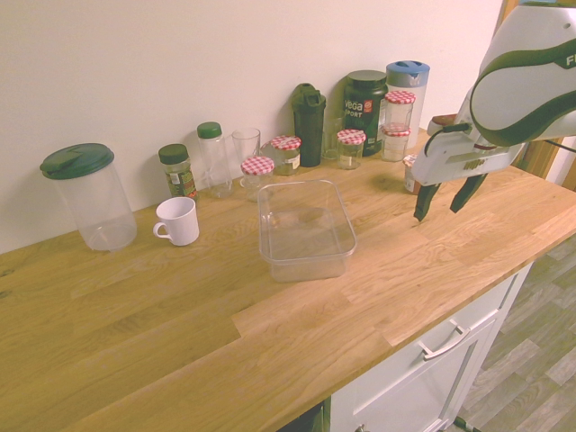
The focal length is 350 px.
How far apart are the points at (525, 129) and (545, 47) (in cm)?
14.0
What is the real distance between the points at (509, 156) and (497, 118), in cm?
25.7
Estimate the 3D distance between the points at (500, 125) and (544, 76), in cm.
6.0
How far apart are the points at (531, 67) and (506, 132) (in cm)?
6.7
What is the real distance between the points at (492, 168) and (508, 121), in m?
0.252
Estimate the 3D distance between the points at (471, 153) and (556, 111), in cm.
21.1
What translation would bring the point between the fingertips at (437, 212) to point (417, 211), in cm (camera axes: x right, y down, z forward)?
-4.6, -0.1, -1.8
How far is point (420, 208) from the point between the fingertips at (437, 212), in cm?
5.6
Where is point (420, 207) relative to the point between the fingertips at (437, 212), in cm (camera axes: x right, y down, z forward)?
-4.5, -0.9, -3.3
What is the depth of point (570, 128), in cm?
39.6
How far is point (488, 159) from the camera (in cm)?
58.2
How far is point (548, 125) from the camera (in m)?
0.370
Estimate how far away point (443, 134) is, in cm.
52.0
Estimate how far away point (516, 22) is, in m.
0.440
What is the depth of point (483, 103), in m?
0.398
